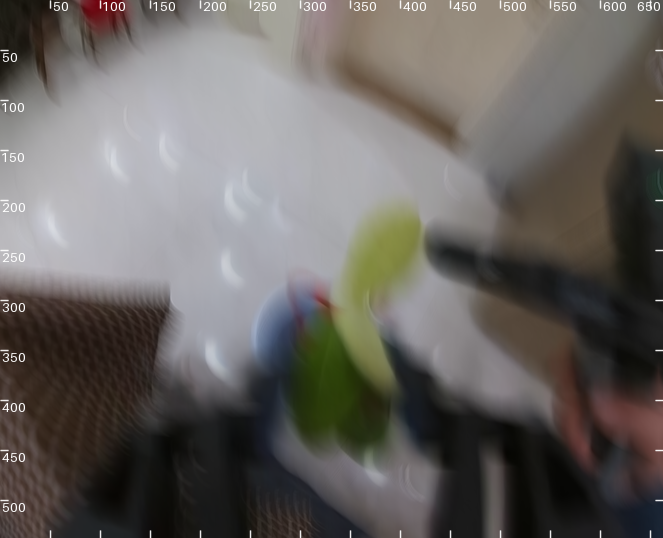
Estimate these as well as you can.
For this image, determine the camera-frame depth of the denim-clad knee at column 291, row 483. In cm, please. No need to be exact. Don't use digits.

Twenty-four centimetres

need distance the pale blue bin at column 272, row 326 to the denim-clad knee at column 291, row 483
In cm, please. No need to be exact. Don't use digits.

Thirty-five centimetres

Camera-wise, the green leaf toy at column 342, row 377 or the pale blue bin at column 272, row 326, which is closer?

The green leaf toy

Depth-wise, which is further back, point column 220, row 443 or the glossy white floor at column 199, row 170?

The glossy white floor at column 199, row 170

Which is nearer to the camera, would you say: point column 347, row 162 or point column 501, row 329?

Point column 501, row 329

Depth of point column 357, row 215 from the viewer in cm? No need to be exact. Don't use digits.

Ninety-eight centimetres

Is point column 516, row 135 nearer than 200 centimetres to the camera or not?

Yes

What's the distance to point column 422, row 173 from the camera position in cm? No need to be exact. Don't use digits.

One hundred fourteen centimetres

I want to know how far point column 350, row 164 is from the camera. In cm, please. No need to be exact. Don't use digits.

One hundred eight centimetres

